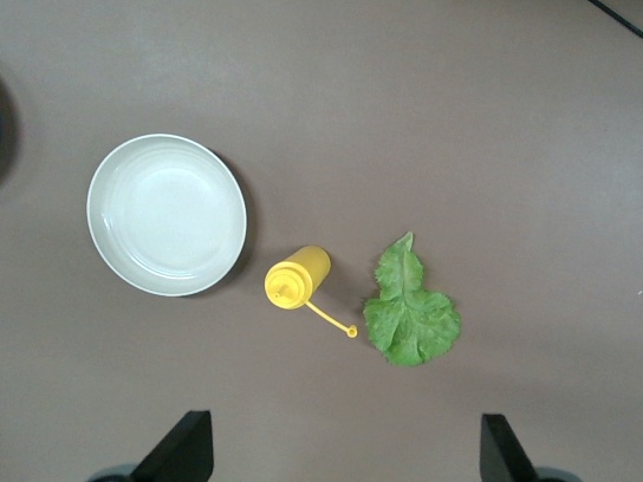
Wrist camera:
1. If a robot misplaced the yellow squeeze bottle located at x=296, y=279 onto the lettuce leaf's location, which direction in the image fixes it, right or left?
left
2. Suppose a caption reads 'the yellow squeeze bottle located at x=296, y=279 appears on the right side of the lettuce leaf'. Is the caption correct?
no
